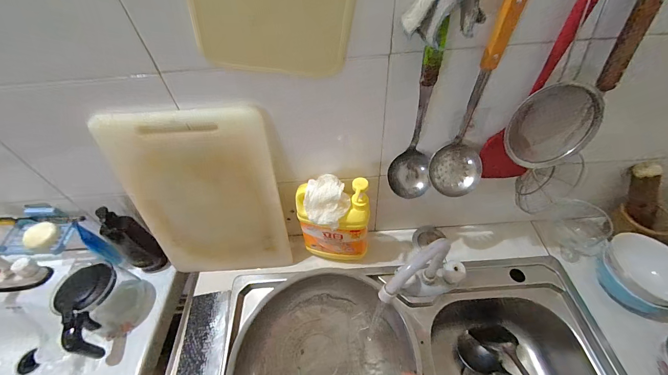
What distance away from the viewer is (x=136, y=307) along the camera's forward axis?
67.0 centimetres

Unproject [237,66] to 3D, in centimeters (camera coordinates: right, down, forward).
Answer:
(-13.7, -17.1, 40.8)

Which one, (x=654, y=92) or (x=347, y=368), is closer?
(x=347, y=368)

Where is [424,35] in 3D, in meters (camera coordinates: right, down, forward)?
(0.109, -0.184, 0.349)

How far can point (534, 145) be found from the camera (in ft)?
1.599

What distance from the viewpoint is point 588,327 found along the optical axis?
558 millimetres

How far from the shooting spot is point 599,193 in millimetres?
628

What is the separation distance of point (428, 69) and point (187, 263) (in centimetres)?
65.5

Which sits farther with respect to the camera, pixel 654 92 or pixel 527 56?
pixel 654 92

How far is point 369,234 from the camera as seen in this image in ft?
2.448

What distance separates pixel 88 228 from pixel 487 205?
929 millimetres

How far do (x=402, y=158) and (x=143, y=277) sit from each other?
2.195 ft

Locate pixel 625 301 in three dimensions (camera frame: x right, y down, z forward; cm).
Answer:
(58.4, 22.8, 57.7)

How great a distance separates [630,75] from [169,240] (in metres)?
1.171

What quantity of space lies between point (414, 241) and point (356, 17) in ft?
1.687

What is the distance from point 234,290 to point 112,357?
11.00 inches

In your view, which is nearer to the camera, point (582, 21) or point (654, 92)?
point (582, 21)

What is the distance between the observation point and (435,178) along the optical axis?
1.719 ft

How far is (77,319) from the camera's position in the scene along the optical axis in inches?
21.73

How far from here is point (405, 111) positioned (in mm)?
461

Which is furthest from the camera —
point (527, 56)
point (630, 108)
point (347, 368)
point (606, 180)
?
point (630, 108)

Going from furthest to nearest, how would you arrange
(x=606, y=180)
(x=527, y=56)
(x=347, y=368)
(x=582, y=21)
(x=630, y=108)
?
(x=630, y=108) > (x=606, y=180) > (x=347, y=368) > (x=527, y=56) > (x=582, y=21)

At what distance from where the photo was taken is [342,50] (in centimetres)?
39.4
